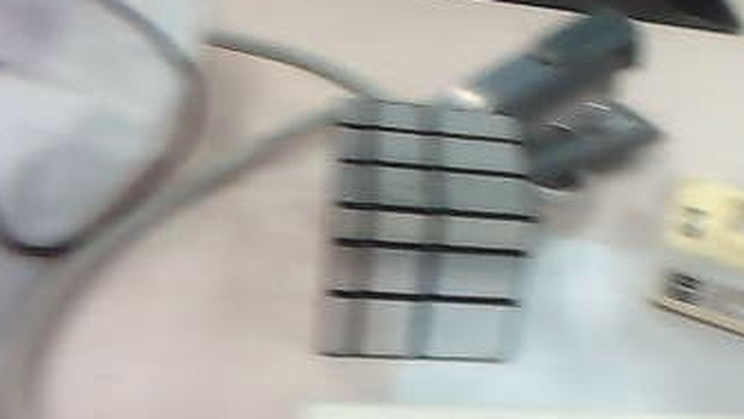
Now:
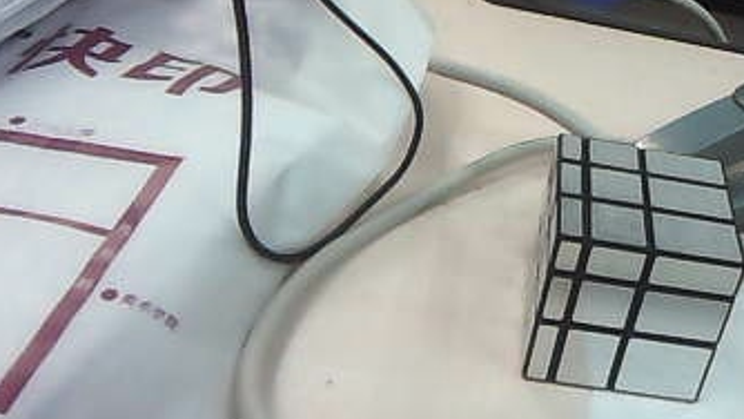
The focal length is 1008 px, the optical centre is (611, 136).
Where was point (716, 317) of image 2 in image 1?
[514, 273]
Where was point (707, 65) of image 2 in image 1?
[518, 22]
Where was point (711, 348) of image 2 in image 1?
[514, 305]
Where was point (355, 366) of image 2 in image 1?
[131, 361]
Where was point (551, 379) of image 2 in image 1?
[354, 353]
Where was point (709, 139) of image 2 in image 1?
[508, 95]
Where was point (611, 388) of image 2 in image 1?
[415, 356]
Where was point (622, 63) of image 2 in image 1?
[429, 24]
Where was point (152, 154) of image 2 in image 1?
out of view
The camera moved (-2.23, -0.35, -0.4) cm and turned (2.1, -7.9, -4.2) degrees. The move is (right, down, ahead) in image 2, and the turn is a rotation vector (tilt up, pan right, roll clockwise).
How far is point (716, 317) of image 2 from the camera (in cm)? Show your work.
In image 1: (514, 273)
Lens distortion: small
Without the rotation = (514, 273) rotated by (-2.1, 7.9, 4.2) degrees = (642, 308)
Disparity in x = 642 - 716 = -74 px
Pixels from centre = 642 - 611 = 31 px
Depth = (focal length · move right - pixels from centre · move ahead) / disparity = (1008 · (-2.23) - 31 · (-0.4)) / (-74) = (-2247.84 - (-12.4)) / (-74) = -2235.44 / (-74) = 30.2 cm
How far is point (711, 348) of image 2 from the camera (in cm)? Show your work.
In image 1: (514, 305)
Lens distortion: small
Without the rotation = (514, 305) rotated by (-2.1, 7.9, 4.2) degrees = (640, 340)
Disparity in x = 640 - 711 = -71 px
Pixels from centre = 640 - 611 = 29 px
Depth = (focal length · move right - pixels from centre · move ahead) / disparity = (1008 · (-2.23) - 29 · (-0.4)) / (-71) = (-2247.84 - (-11.6)) / (-71) = -2236.24 / (-71) = 31.5 cm
